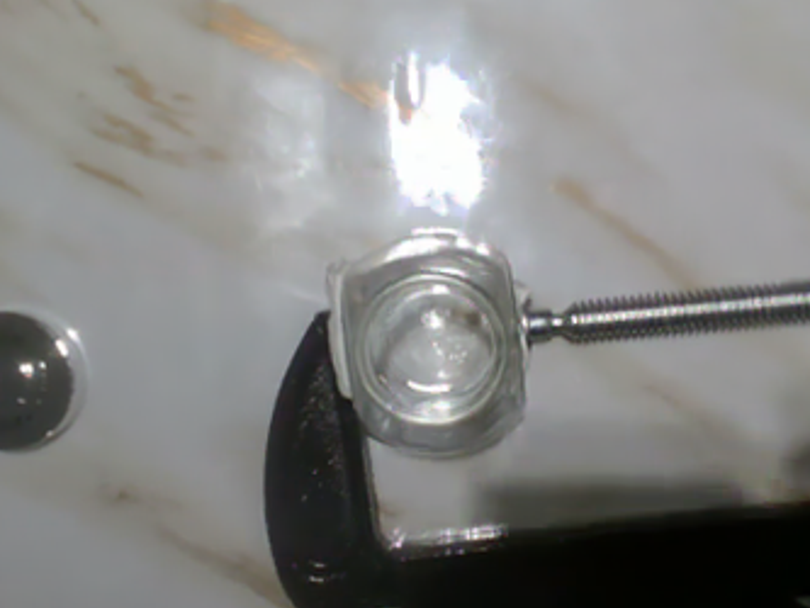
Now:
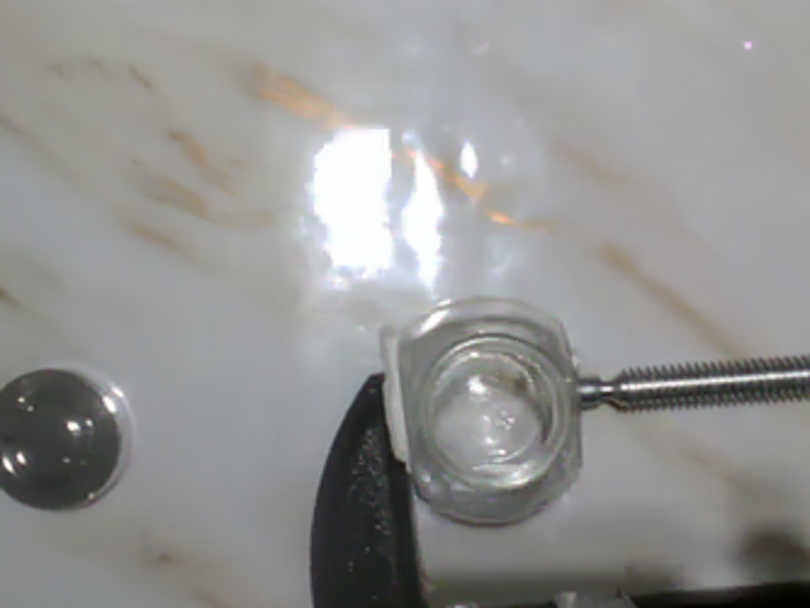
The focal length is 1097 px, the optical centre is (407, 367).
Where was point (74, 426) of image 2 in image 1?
[26, 368]
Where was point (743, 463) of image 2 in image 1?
[698, 393]
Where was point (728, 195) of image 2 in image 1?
[683, 121]
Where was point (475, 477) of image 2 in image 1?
[424, 412]
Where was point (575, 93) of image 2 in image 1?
[526, 18]
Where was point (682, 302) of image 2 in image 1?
[636, 232]
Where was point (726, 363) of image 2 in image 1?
[678, 293]
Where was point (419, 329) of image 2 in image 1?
[364, 267]
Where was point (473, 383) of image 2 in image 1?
[427, 317]
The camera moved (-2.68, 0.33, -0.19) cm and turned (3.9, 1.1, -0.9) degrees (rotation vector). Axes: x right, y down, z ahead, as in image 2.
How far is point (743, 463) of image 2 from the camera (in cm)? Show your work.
Match in image 1: (698, 393)
Lens distortion: small
Corrected for the turn = (698, 393) rotated by (-3.9, -1.1, 0.9) degrees = (676, 472)
Shift in x = 676 - 743 = -67 px
Pixels from centre = 676 - 407 = 269 px
Depth = (focal length * move right - pixels from centre * move ahead) / shift = (1097 * (-2.68) - 269 * (-0.19)) / (-67) = (-2939.96 - (-51.11)) / (-67) = -2888.85 / (-67) = 43.1 cm
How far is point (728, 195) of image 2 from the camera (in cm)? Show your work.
Match in image 1: (683, 121)
Lens distortion: small
Corrected for the turn = (683, 121) rotated by (-3.9, -1.1, 0.9) degrees = (661, 203)
Shift in x = 661 - 728 = -67 px
Pixels from centre = 661 - 407 = 254 px
Depth = (focal length * move right - pixels from centre * move ahead) / shift = (1097 * (-2.68) - 254 * (-0.19)) / (-67) = (-2939.96 - (-48.26)) / (-67) = -2891.7 / (-67) = 43.2 cm
